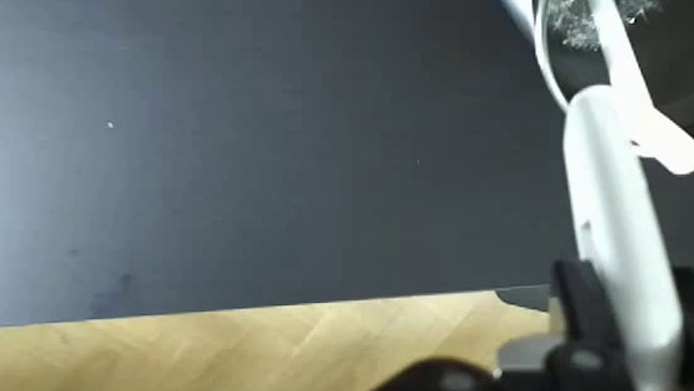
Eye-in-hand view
I need the actual distance from the spot at pixel x=379, y=289 to the bottle brush at pixel x=612, y=183, not the on-screen one. Use mm. Just the number. 417
Tell me which of the bottle brush at pixel x=612, y=183 and the spot at pixel x=392, y=224 is more distant from the lens. spot at pixel x=392, y=224
How far would I have to move to get from the spot at pixel x=419, y=181 to the spot at pixel x=73, y=24 in a straight line, in mm? Just the number. 206
Let me know how far beyond the spot at pixel x=73, y=24 the spot at pixel x=457, y=348 sits along the viewing direction. Use mm. Just the number. 977
Taking depth into account, what's the distance between the spot at pixel x=83, y=212 and the spot at pixel x=498, y=211, in mm? Just the number. 245
